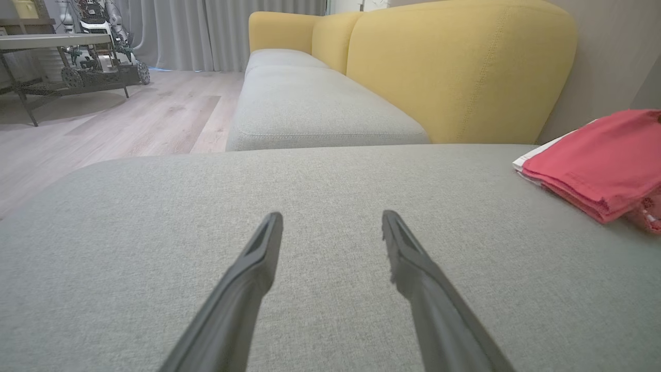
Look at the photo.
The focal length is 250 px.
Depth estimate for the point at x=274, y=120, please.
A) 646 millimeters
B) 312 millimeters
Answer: A
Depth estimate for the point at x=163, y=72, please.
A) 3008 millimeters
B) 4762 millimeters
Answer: A
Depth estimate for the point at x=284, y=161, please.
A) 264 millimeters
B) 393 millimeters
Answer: B
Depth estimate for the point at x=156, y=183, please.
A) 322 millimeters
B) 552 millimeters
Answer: A
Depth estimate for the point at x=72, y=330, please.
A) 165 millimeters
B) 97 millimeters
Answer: A
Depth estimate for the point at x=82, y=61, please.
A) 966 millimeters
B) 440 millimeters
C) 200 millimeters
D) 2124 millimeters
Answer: D
